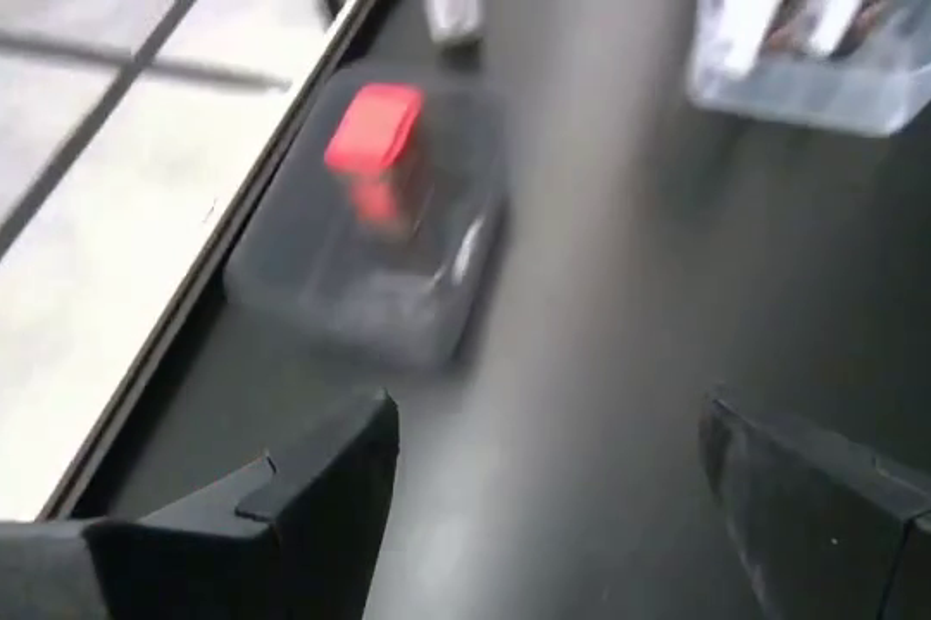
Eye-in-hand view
What is the distance that the fingertips are from the red cap?
[A] 128 mm
[B] 83 mm
[C] 199 mm
[D] 308 mm
Answer:
D
